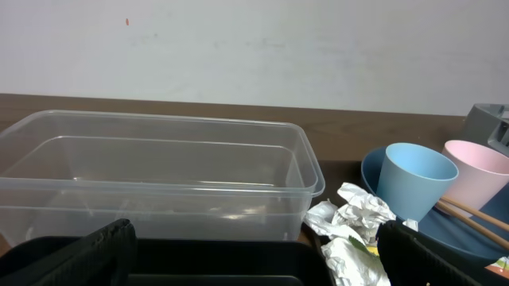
Centering the tool tip on the tub @ [159, 175] calls for a sideways translation of 13.4 cm to the left.
